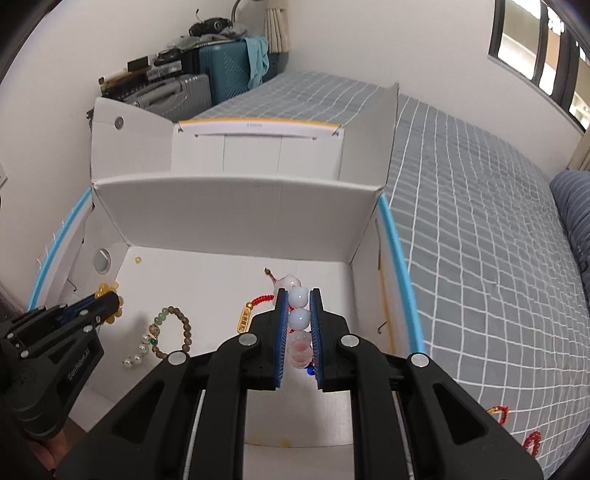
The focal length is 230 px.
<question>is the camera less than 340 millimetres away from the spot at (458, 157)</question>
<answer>Nope.</answer>
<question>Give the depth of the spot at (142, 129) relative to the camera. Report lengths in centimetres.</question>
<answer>Roughly 27.4 centimetres.</answer>
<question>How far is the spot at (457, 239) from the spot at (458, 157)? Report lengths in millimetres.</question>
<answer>Estimated: 443 millimetres.</answer>
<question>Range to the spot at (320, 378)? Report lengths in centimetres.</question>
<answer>About 6.3 centimetres.</answer>
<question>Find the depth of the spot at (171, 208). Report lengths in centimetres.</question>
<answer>That's 22.1 centimetres.</answer>
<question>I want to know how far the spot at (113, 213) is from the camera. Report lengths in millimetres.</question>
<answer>I'd estimate 222 millimetres.</answer>
